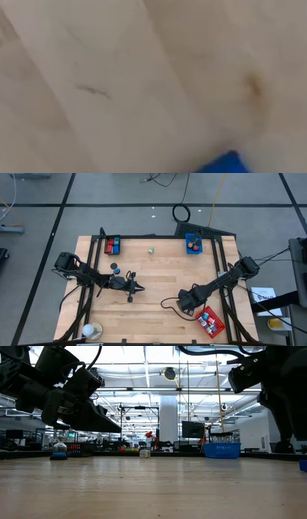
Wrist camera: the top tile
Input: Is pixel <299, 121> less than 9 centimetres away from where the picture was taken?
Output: Nope
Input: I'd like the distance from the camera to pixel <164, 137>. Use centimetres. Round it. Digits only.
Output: 16
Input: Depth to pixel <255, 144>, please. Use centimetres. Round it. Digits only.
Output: 16
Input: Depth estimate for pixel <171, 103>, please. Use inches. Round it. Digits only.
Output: 6
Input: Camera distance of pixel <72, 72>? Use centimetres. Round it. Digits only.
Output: 15
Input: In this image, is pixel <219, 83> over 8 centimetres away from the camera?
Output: Yep
